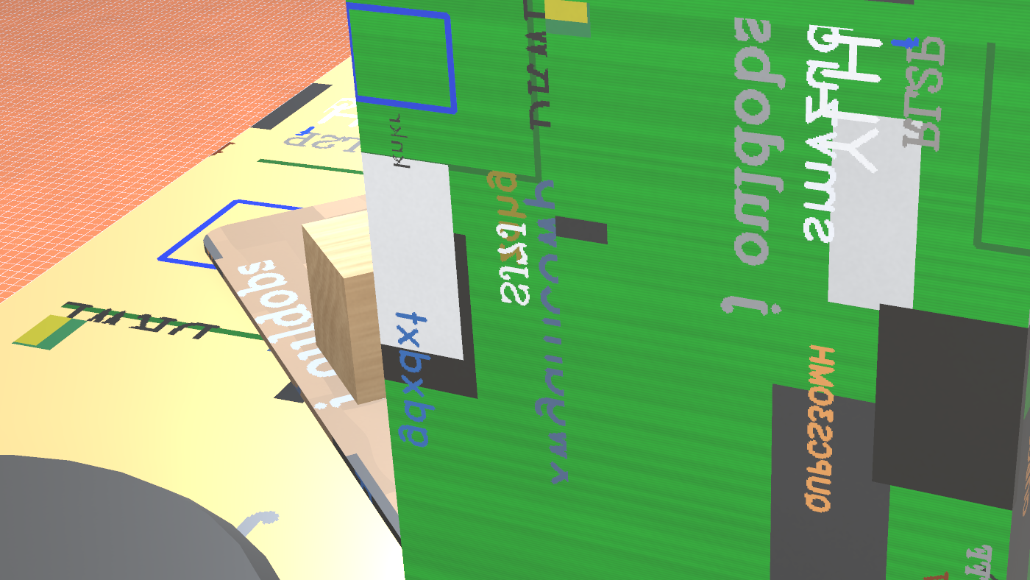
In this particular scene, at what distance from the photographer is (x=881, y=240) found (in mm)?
227

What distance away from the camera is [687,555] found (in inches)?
10.43

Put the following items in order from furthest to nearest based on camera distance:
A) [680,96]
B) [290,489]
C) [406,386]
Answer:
[290,489] → [406,386] → [680,96]

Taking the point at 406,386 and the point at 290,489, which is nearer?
the point at 406,386

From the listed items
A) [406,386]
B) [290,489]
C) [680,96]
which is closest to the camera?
[680,96]

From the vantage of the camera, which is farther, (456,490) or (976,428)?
(456,490)

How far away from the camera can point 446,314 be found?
0.872ft

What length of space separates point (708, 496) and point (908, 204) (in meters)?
0.058

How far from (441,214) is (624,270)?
2.9cm

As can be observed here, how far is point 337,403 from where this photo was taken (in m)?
0.425

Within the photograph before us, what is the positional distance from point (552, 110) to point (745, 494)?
6.3cm

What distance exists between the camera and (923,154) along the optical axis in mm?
220

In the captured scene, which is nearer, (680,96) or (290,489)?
(680,96)

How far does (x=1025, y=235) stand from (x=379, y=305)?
0.100 meters

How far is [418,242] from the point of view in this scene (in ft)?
0.860

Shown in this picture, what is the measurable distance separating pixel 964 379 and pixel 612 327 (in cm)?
5.0

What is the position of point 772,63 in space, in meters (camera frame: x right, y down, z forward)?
(0.033, -0.029, 0.224)

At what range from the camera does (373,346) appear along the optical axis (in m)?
0.419

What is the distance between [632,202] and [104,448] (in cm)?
21.4

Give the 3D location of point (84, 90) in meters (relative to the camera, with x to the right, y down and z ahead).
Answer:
(-0.597, -0.277, 2.439)

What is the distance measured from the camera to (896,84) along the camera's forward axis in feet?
0.713

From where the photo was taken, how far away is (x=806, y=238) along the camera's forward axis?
232mm

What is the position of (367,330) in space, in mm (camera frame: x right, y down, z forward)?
(-35, 9, 416)
